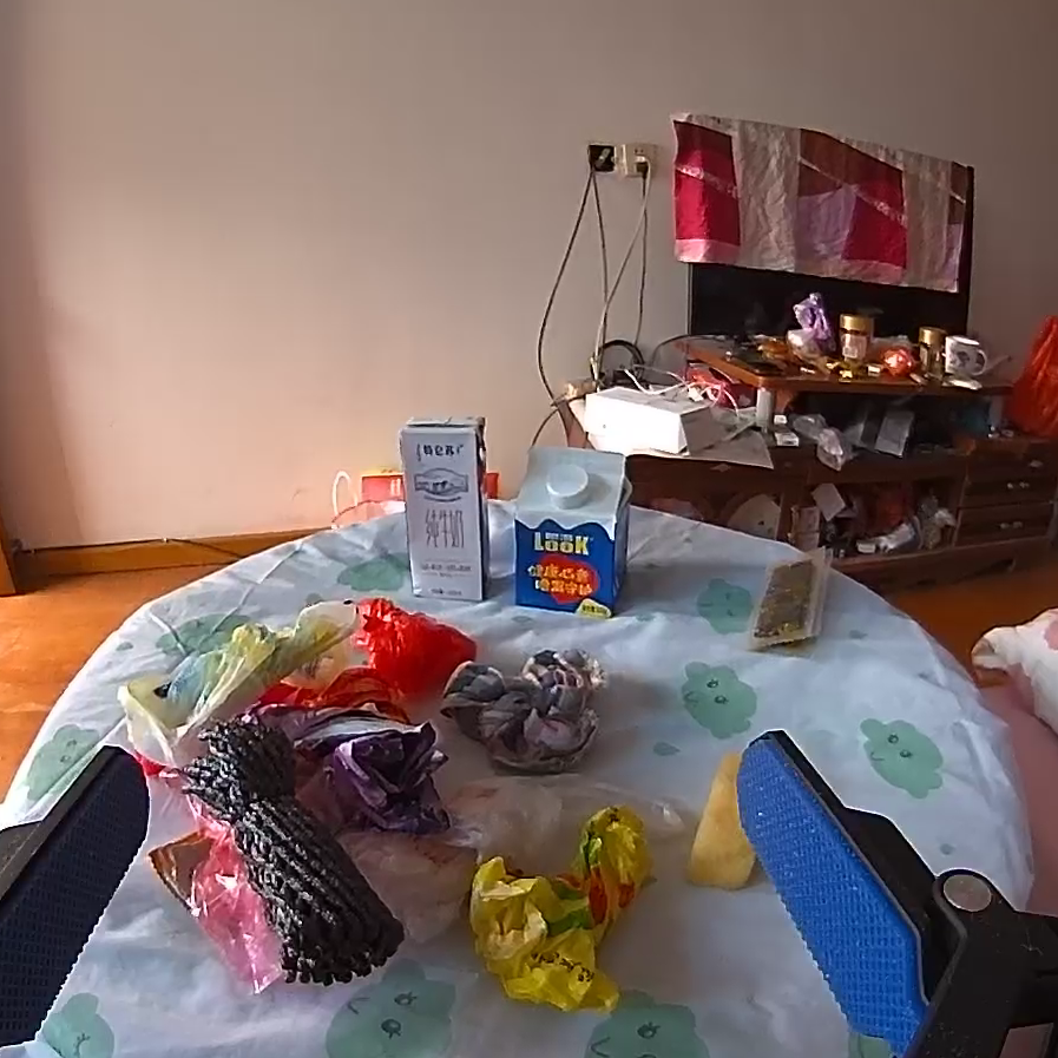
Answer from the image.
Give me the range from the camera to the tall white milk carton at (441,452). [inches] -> 19.5in
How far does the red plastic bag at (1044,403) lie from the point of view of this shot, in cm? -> 142.8cm
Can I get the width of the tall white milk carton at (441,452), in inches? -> 2.2in
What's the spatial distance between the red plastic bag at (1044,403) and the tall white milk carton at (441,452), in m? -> 1.915m
